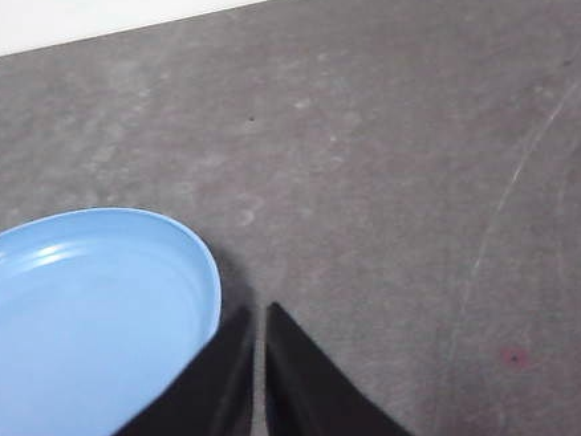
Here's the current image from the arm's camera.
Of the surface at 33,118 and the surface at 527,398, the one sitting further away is the surface at 33,118.
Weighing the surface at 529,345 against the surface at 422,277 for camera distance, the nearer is the surface at 529,345.
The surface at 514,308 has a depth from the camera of 10.6 inches.
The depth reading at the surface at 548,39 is 18.3 inches.
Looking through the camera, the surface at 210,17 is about 27.1 inches away.
